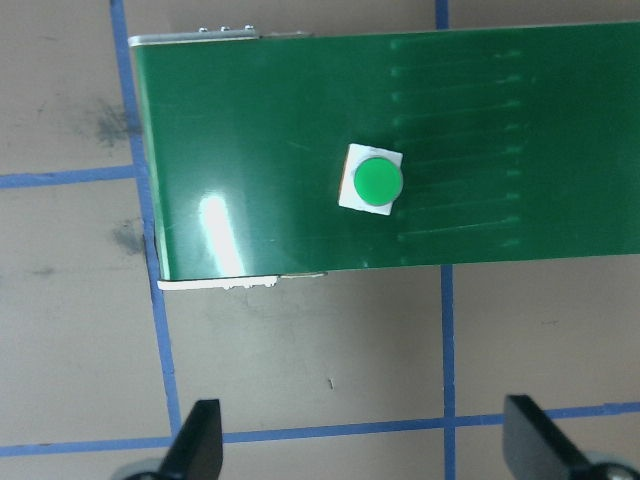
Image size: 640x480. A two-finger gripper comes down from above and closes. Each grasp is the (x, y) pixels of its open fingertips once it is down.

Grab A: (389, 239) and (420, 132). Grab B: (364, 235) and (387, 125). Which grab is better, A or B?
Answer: B

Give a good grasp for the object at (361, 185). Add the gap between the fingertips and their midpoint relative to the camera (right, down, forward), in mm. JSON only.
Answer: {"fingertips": [[362, 232], [381, 126]], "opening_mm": 70, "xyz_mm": [30, -37, 300]}

